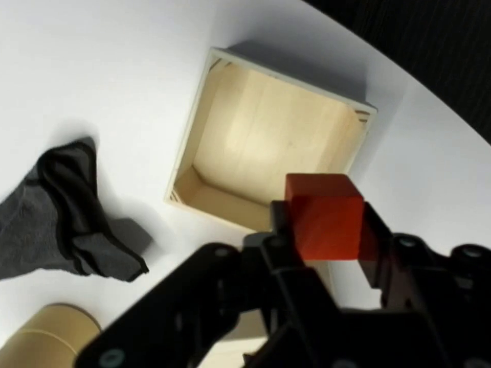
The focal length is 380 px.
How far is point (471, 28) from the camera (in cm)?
94.9
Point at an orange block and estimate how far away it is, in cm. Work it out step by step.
Location: (326, 224)
Edge pixels: (290, 216), (369, 217)
Size in pixels = √((369 - 290)² + (217 - 216)²) = 79 px
Actual size ≈ 3.2 cm
Distance = focal length × actual size / size in pixels = 380 × 3.2 / 79 = 15.4 cm
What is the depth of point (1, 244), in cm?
36.3
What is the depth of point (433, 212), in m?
0.356
